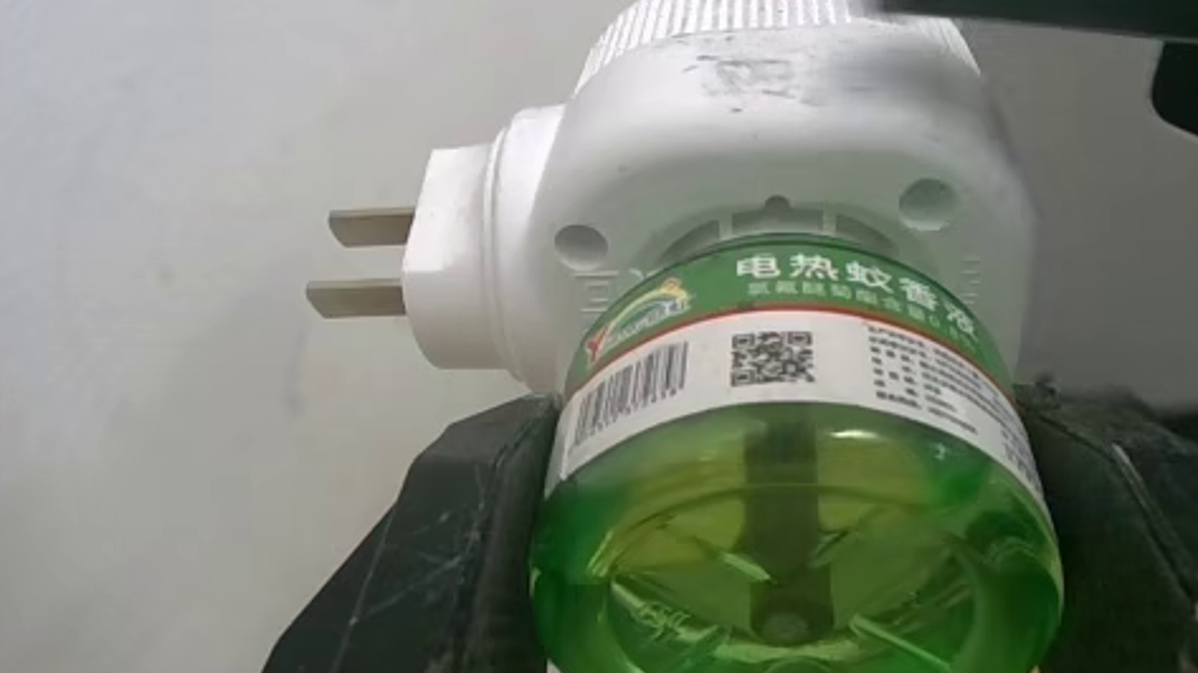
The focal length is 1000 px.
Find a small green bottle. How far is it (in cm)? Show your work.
Location: (794, 545)
Edges: (548, 495), (1039, 495)
Size in the image = 1039 - 548 = 491 px
True size ~ 3.7 cm
Depth = focal length * true size / size in the image = 1000 * 3.7 / 491 = 7.5 cm
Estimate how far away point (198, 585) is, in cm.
15.5
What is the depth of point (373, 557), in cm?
6.9
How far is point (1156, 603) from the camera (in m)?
0.065
